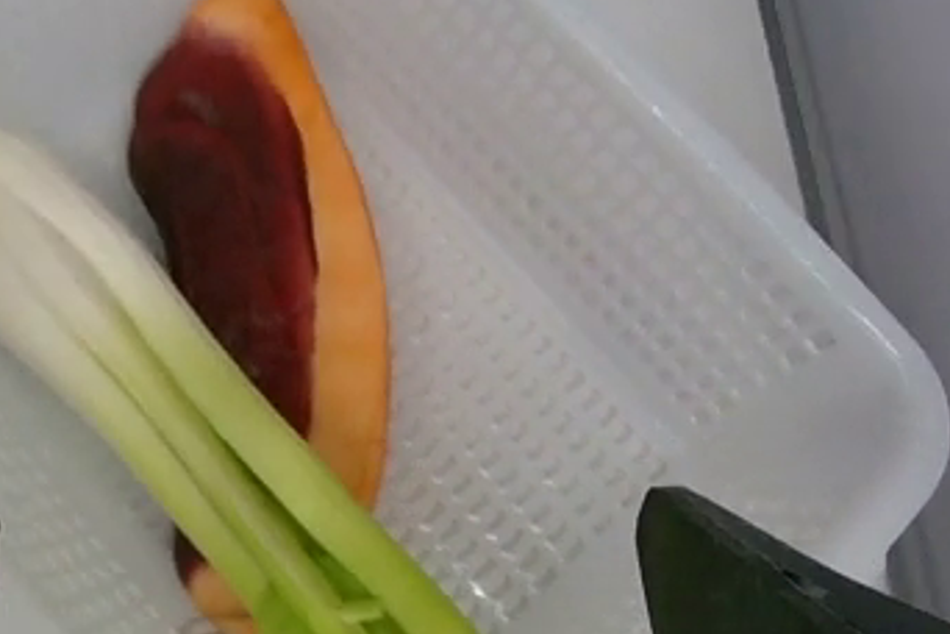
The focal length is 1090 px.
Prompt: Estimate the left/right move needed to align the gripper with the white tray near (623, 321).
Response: right by 11.4cm

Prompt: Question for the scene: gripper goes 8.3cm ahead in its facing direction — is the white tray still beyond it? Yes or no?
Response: yes

